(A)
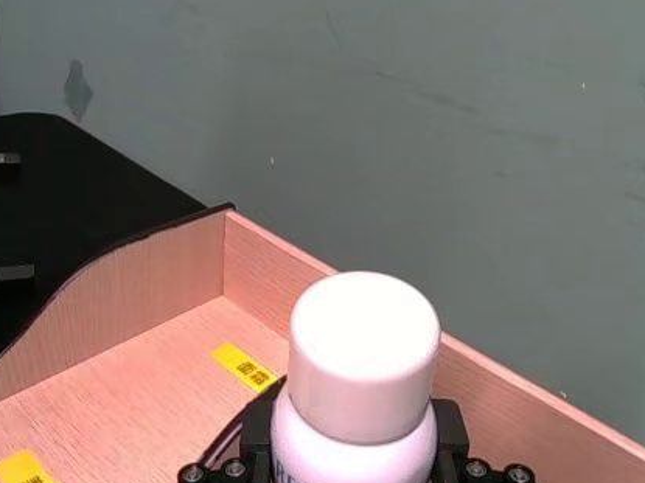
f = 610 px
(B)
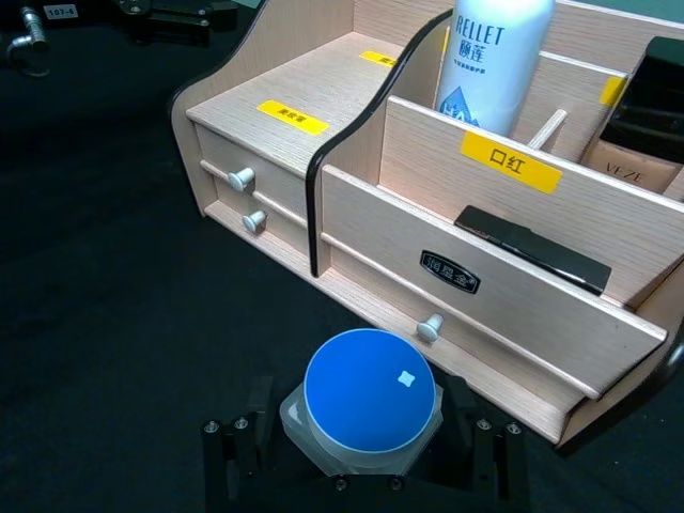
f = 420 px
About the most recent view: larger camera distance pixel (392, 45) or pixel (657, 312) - pixel (392, 45)
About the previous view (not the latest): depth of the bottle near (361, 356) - 12.7cm
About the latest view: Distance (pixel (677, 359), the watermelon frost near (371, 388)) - 10.5cm
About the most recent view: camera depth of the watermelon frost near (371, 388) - 16.9cm
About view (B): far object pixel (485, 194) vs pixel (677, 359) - pixel (485, 194)
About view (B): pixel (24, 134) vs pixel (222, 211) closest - pixel (222, 211)
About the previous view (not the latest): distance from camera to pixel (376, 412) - 12.8cm
